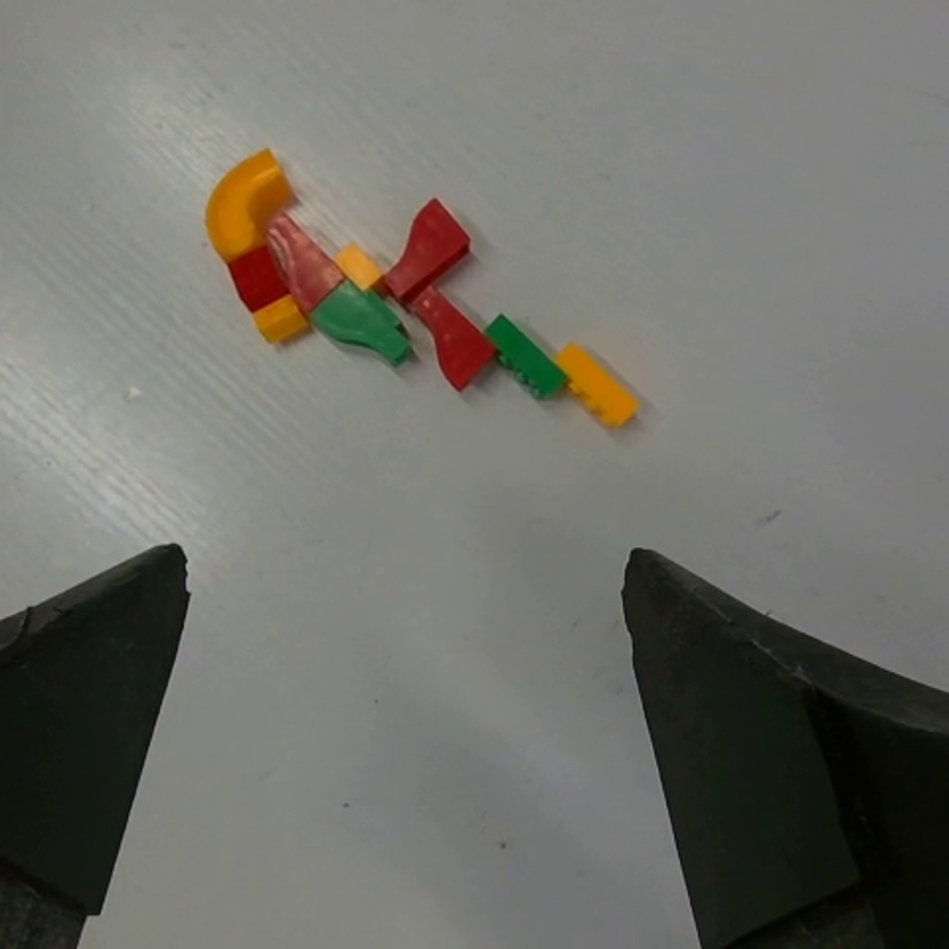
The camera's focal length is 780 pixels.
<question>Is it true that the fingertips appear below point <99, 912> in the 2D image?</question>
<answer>no</answer>
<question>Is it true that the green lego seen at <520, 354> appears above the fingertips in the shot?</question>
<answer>yes</answer>
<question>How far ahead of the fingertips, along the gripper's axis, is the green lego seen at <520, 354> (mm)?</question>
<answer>about 116 mm</answer>
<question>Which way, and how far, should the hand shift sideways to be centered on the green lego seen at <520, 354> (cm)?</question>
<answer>right 3.5 cm</answer>
